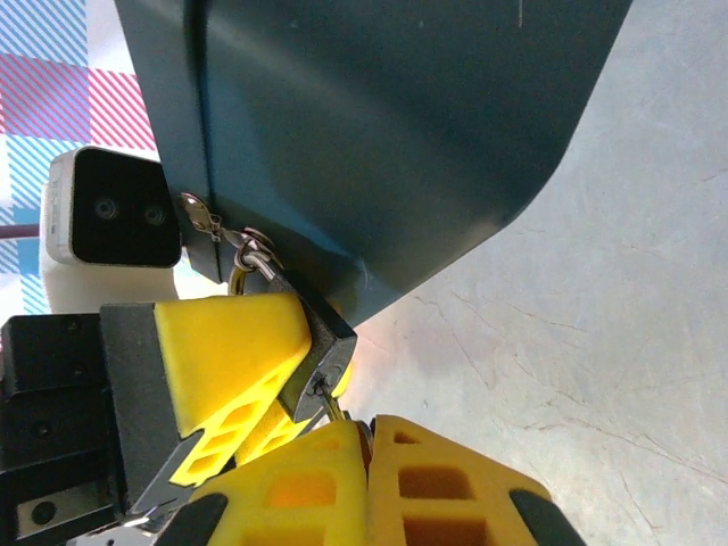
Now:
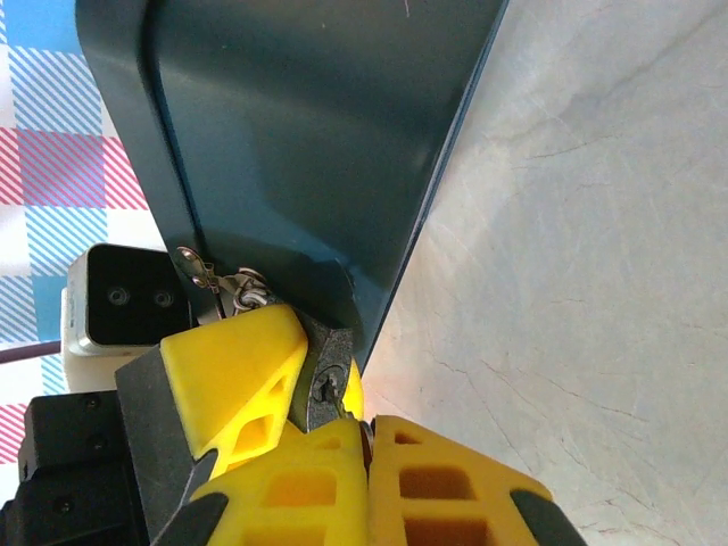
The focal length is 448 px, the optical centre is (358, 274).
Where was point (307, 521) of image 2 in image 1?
on the gripper
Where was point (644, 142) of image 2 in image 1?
[607, 84]
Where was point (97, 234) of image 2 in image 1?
hidden
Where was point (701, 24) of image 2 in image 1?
out of view
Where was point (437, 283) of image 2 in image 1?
hidden
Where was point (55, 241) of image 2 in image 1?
[37, 174]
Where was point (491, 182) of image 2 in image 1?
hidden
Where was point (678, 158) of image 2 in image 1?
[633, 98]
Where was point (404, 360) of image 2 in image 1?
hidden
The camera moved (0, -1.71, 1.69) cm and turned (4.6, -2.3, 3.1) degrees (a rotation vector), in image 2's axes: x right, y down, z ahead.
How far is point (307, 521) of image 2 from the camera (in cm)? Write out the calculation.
Same point in image 1: it moves with the camera, so can't triangulate
Depth by eye ≈ 5.8 cm
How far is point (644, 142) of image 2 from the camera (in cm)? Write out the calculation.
Same point in image 1: (607, 84)
Lens distortion: small
Corrected for the turn = (607, 84) rotated by (-4.6, 2.3, -3.1) degrees = (613, 108)
Parallax in y = 108 − 142 = -34 px
Pixels from centre = 108 − 274 = -166 px
Depth = (focal length × move down − pixels from centre × move ahead) / parallax = (448 × (-1.71) − (-166) × 1.69) / (-34) = (-766.08 − (-280.54)) / (-34) = -485.54 / (-34) = 14.3 cm
